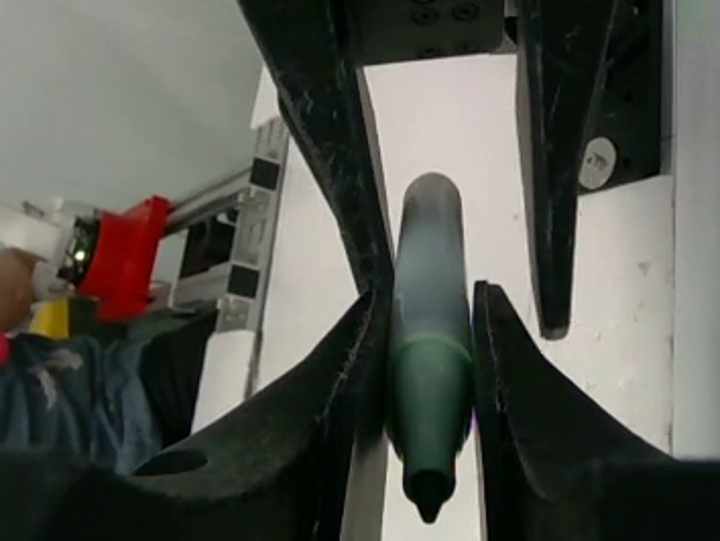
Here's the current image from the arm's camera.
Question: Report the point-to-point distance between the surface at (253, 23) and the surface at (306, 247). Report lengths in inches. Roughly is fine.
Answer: about 23 inches

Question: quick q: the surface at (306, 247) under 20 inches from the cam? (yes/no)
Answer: no

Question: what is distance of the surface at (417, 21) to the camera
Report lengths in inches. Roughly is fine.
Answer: about 8 inches

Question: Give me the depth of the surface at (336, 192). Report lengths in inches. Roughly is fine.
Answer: about 6 inches

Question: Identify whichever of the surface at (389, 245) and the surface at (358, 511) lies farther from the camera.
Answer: the surface at (389, 245)

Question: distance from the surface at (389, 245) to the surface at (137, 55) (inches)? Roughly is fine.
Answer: about 49 inches

